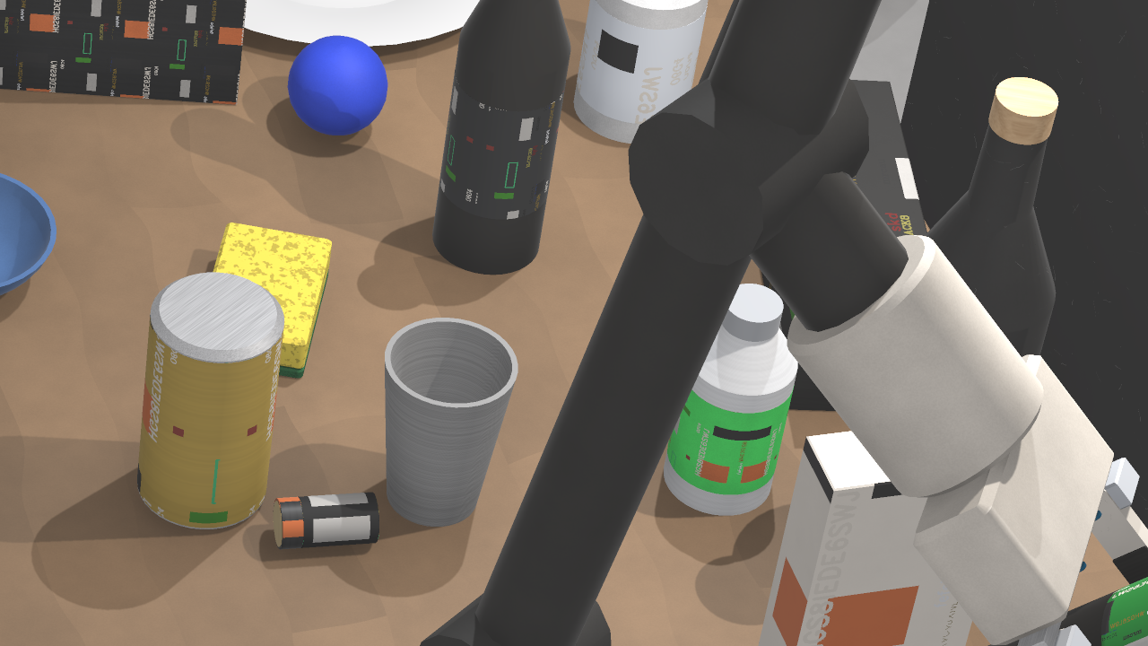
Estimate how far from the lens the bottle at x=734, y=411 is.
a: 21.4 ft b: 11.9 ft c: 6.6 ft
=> c
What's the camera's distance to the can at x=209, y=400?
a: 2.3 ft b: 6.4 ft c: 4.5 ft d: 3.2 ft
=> b
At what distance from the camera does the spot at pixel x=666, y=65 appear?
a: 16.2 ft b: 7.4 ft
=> b
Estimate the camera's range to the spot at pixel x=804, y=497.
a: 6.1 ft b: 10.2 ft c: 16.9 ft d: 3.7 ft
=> a
